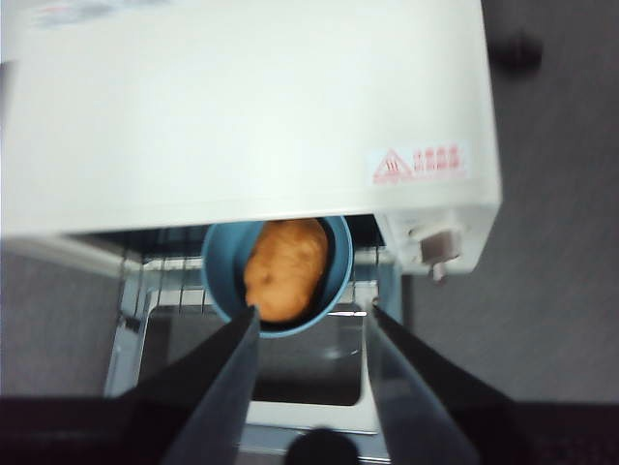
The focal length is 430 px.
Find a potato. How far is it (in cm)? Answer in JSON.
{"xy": [284, 268], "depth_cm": 32.3}
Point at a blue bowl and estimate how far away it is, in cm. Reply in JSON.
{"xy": [228, 241], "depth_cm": 36.8}
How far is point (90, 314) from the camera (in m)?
0.509
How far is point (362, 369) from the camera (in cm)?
41.7
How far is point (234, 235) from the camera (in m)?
0.368
